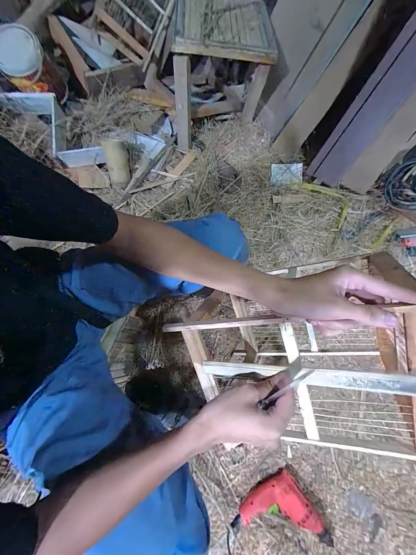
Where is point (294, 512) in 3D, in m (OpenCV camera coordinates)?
(0.241, 0.656, 0.647)

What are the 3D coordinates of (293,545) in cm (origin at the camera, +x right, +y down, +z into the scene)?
(23.7, 74.6, 64.4)

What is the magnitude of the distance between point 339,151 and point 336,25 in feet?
1.289

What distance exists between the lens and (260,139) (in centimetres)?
106.2

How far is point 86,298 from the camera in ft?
1.479

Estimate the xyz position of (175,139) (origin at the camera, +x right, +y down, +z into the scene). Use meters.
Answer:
(-0.142, -0.605, 1.018)

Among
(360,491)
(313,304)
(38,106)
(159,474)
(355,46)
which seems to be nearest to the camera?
(313,304)

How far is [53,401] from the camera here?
0.402 metres

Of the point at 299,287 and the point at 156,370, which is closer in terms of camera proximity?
the point at 299,287

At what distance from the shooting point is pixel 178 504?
0.313m

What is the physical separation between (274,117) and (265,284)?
3.598ft

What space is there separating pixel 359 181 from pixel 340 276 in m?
0.941

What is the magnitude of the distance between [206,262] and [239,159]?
89.9 cm

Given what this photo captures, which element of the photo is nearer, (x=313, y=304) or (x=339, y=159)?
(x=313, y=304)

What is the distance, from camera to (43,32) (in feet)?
3.311

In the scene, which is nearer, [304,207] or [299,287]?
[299,287]

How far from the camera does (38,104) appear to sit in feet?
3.079

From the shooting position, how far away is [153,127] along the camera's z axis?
1019mm

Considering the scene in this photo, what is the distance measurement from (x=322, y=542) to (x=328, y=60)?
5.139 feet

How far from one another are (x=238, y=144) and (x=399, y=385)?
3.552 ft

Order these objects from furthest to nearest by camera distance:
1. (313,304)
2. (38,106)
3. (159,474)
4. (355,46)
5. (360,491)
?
(38,106), (355,46), (360,491), (159,474), (313,304)

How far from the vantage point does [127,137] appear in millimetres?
1001

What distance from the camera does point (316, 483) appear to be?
2.315 ft
